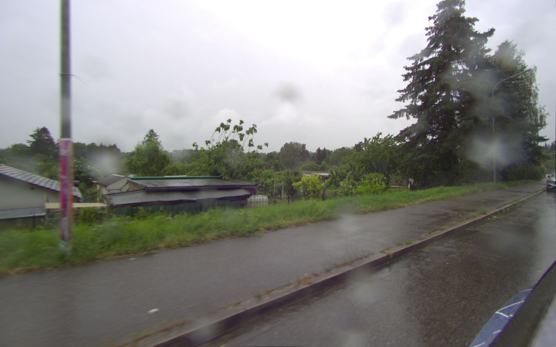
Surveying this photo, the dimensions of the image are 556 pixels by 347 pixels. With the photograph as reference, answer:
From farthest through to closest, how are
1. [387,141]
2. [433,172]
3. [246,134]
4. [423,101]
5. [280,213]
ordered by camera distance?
[387,141]
[433,172]
[423,101]
[246,134]
[280,213]

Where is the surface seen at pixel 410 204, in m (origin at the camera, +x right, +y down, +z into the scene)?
(5.19, 1.25, 10.95)

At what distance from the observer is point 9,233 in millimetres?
4608

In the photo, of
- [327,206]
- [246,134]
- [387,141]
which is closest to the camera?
[327,206]

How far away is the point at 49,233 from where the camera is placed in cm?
865

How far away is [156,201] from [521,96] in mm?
38728

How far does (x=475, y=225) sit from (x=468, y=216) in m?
0.35

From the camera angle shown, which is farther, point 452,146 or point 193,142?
point 452,146

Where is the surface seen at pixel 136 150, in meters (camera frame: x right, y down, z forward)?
(-8.45, -1.16, 17.60)

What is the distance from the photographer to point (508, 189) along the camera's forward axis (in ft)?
65.3

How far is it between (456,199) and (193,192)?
1153 centimetres

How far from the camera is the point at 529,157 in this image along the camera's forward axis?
1077 inches

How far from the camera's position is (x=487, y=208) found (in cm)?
968

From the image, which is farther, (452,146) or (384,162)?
(384,162)

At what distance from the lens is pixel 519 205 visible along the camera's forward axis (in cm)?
1245

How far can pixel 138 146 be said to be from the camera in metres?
17.8

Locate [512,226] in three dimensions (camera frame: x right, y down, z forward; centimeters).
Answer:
(658, 149, 793)

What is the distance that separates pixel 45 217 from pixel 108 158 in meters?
75.5

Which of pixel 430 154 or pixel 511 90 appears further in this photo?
pixel 511 90

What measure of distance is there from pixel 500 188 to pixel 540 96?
2268 cm

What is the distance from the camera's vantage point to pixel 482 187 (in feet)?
63.4

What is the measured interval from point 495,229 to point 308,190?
1094cm

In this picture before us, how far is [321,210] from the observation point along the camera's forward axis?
24.7 feet
